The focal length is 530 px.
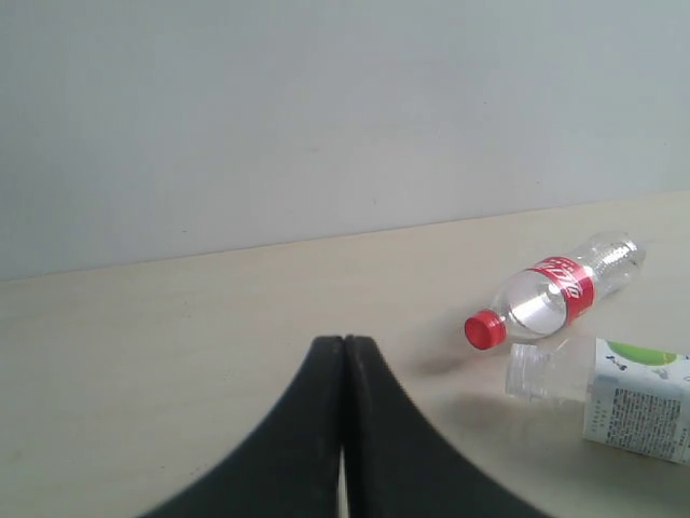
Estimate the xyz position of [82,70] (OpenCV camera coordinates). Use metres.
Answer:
(-0.275, -0.174, 0.567)

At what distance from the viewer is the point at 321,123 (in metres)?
0.648

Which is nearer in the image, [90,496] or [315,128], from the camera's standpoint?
[90,496]

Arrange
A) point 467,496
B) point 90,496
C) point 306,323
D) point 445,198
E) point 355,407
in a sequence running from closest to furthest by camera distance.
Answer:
point 467,496, point 355,407, point 90,496, point 306,323, point 445,198

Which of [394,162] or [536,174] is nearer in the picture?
[394,162]

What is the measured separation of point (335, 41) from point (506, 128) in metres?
0.260

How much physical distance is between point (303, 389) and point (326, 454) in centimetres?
2.0

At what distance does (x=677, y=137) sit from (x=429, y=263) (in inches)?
17.58

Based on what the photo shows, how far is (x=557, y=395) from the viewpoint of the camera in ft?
1.368

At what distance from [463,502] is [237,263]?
62.1cm

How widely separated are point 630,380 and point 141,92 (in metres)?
0.535

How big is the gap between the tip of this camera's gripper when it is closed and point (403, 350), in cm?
37.7

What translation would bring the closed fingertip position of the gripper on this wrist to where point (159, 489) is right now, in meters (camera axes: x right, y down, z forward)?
(-0.125, 0.138, 0.239)

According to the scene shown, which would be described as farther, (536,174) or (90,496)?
(536,174)

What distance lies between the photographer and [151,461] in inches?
15.01

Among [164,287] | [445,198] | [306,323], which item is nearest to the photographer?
[306,323]

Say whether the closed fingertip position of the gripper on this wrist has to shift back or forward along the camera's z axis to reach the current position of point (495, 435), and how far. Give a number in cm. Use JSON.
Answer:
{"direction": "forward", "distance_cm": 26.8}

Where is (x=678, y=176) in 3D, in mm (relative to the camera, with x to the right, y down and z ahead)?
(514, -90, 821)

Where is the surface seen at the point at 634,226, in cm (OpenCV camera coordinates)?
(39.7, -1.2, 72.9)

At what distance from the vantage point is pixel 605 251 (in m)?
0.530

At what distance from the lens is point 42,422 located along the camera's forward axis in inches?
16.56

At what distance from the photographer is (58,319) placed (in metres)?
0.562

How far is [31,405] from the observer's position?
1.443 feet

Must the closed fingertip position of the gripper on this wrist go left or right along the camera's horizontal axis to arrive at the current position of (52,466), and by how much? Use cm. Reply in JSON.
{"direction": "left", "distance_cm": 20.7}

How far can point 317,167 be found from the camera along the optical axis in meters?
0.674

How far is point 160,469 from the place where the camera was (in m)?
0.374

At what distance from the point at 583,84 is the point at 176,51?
1.687 ft
